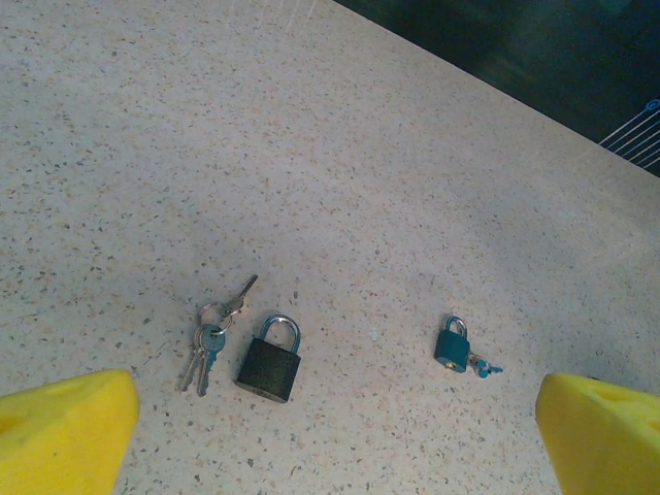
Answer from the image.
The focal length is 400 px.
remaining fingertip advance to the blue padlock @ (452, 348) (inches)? 6.6 in
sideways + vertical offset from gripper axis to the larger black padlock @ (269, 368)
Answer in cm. Left: 3.8 cm / down: 9.6 cm
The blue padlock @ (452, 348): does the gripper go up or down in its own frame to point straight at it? Down
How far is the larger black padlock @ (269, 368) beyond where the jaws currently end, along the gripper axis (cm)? 10.8 cm
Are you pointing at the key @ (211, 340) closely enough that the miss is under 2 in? No
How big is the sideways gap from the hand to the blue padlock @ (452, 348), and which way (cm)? Right: 8.7 cm
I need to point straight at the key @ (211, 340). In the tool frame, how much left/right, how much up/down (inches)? Left: 2.8 in / down: 3.2 in
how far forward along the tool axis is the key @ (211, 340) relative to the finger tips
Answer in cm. 11.5 cm
